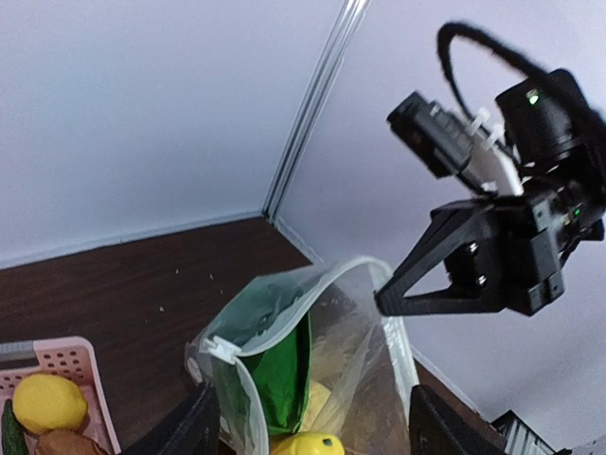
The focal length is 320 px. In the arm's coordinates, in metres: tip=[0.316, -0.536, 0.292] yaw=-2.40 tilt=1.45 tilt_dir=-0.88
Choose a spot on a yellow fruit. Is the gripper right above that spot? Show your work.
Yellow fruit: at (310, 443)
Spot straight below the gripper: below the image
Offset right in the image ≈ 0.047 m
Offset up in the image ≈ 0.035 m
Image right, in the arm's axes = (cos(yaw), sin(yaw)) = (cos(-2.40), sin(-2.40)) = (-0.737, -0.675)
Image up, in the arm's axes = (-sin(yaw), cos(yaw)) = (0.675, -0.737)
Move = offset right × image right + offset up × image up = 0.047 × (-0.737, -0.675) + 0.035 × (0.675, -0.737) = (-0.011, -0.058) m
New position = tip + move = (0.316, -0.536) + (-0.011, -0.058) = (0.305, -0.594) m
Length of the move = √((-0.011)² + (-0.058)²) = 0.059 m
Lined up (within 0.02 m)? 0.059 ≥ 0.02, so no
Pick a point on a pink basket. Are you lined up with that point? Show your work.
Pink basket: at (68, 357)
Spot straight below the gripper: below the image
Offset right in the image ≈ -0.178 m
Offset up in the image ≈ 0.088 m
Image right, in the arm's axes = (cos(yaw), sin(yaw)) = (cos(-2.40), sin(-2.40)) = (-0.737, -0.675)
Image up, in the arm's axes = (-sin(yaw), cos(yaw)) = (0.675, -0.737)
Move = offset right × image right + offset up × image up = -0.178 × (-0.737, -0.675) + 0.088 × (0.675, -0.737) = (0.191, 0.055) m
New position = tip + move = (0.316, -0.536) + (0.191, 0.055) = (0.507, -0.481) m
Length of the move = √(0.191² + 0.055²) = 0.199 m
Lined up (within 0.02 m)? 0.199 ≥ 0.02, so no
